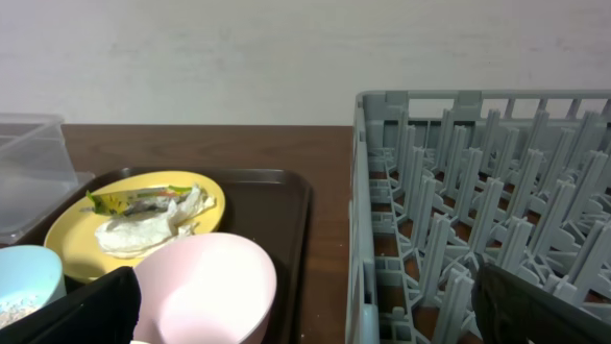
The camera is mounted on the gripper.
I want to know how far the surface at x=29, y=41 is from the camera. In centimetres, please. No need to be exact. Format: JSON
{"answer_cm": 59}
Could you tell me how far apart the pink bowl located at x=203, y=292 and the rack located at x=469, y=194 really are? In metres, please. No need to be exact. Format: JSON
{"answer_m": 0.27}
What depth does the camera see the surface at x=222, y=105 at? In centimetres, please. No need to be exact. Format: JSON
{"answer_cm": 61}
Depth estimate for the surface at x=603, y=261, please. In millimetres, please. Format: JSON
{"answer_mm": 236}
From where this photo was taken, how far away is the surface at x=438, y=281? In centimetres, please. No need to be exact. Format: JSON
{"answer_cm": 26}
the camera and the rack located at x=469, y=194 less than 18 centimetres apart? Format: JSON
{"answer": false}
